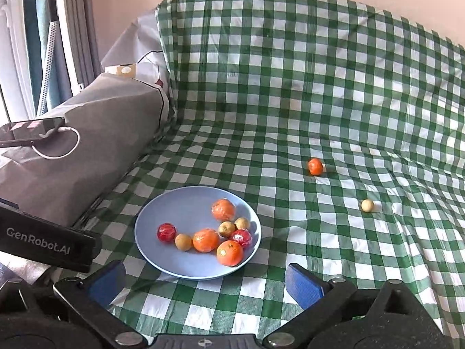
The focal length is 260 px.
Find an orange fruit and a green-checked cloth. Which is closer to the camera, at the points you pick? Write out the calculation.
Orange fruit: pixel (205, 239), depth ≈ 36.4 cm
Green-checked cloth: pixel (282, 78), depth ≈ 61.5 cm
Depths: 36.4 < 61.5
Closer to the camera: orange fruit
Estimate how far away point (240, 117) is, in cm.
69.4
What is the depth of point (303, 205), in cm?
46.2
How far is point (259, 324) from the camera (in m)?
0.291
